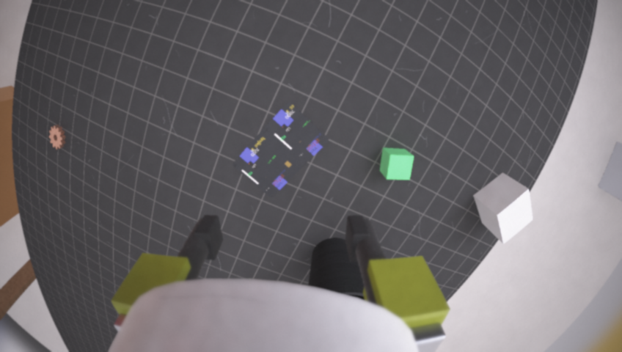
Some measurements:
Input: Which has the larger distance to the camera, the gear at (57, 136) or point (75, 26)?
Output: gear at (57, 136)
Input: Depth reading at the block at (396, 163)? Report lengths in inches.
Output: 9.3
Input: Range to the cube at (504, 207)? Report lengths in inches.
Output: 9.2
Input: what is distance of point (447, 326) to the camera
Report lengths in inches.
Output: 56.0
